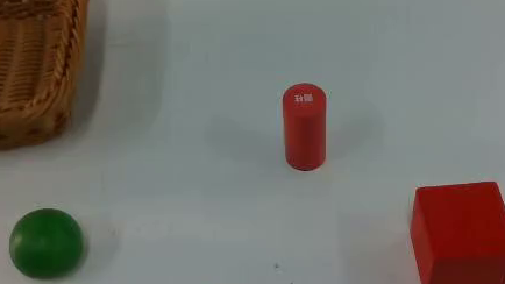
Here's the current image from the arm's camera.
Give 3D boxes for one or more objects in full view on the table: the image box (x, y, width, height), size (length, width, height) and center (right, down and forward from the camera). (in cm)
- green ball: [9, 208, 75, 71], [3.9, 3.8, 3.9], [-12.4, 6.9, 44.8] cm
- red cylinder: [283, 84, 44, 87], [2.8, 2.5, 6.3], [3.6, -0.7, 47.8] cm

